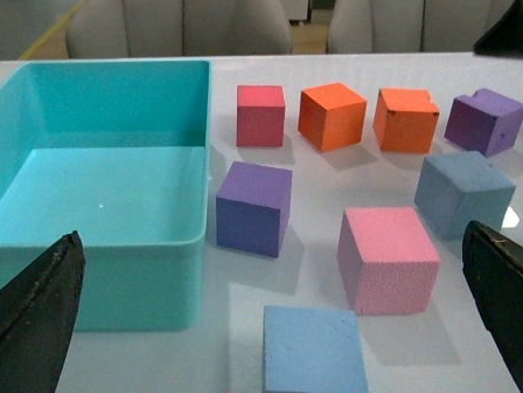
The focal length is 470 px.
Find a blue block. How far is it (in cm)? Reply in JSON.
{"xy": [313, 360], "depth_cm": 27.8}
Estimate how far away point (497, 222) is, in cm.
43.6
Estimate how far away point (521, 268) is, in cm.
8.2
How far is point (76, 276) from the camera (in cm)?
9.6
